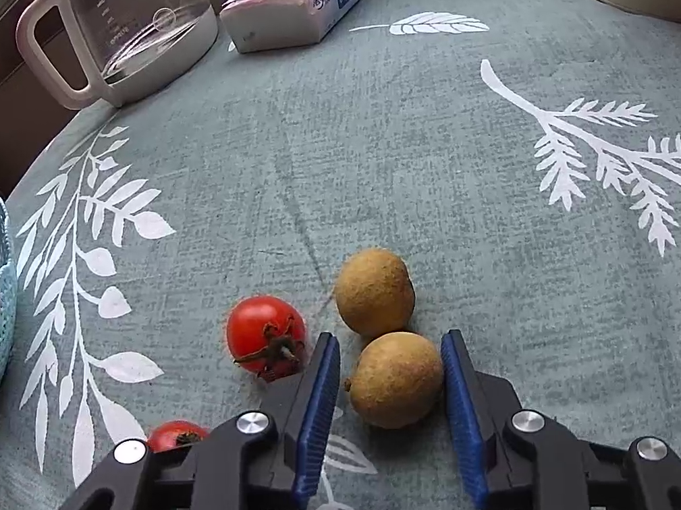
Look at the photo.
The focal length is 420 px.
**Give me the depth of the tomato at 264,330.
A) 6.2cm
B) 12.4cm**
B

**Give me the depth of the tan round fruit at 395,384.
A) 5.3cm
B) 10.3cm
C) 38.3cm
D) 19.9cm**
B

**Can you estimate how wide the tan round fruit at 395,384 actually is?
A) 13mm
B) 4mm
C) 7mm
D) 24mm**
D

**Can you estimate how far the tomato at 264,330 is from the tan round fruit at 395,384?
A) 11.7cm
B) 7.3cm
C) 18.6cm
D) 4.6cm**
D

